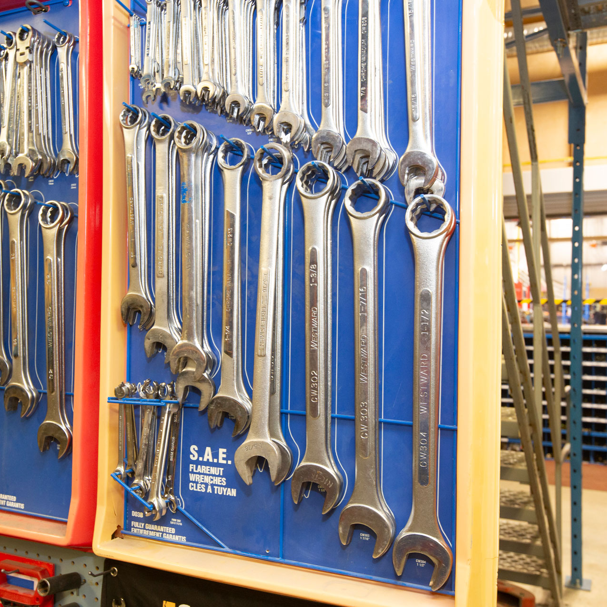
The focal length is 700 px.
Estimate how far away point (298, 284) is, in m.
0.995
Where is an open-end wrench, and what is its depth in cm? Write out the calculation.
Location: (426, 390)
Edges: (428, 194), (431, 587)
Apparent size = √((431 − 428)² + (587 − 194)²) = 393 px
Physical size ≈ 51.2 cm
Depth = focal length × physical size / apparent size = 700 × 51.2 / 393 = 91.2 cm
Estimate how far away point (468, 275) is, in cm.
89.0
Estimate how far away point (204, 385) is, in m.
1.037
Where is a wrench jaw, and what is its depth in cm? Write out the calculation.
Location: (426, 549)
Edges: (403, 529), (448, 575)
Apparent size = √((448 − 403)² + (575 − 529)²) = 64 px
Physical size ≈ 8.3 cm
Depth = focal length × physical size / apparent size = 700 × 8.3 / 64 = 90.8 cm
